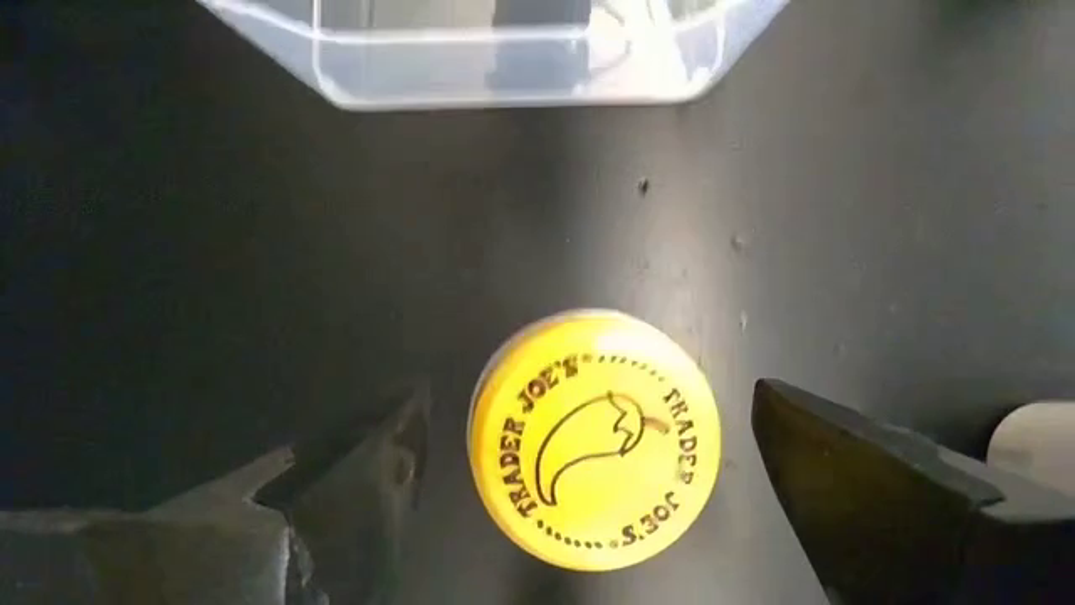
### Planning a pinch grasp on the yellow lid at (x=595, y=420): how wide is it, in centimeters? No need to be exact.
5 cm

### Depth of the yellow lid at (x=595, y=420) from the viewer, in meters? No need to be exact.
0.10 m

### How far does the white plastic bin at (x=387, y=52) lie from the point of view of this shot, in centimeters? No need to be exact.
17 cm

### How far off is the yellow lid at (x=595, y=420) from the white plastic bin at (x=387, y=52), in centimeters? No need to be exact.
13 cm

